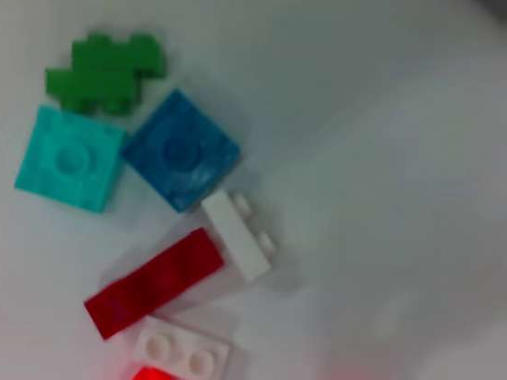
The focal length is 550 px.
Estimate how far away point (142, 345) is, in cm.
18.8
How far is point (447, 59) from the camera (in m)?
0.202
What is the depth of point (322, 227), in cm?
19.8
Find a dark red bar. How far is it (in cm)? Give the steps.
Location: (192, 258)
Opposite edges: (94, 321), (214, 245)
Size in the image = √((214 − 94)² + (321 − 245)²) = 142 px
True size ≈ 4.8 cm
Depth = focal length × true size / size in the image = 550 × 4.8 / 142 = 18.6 cm
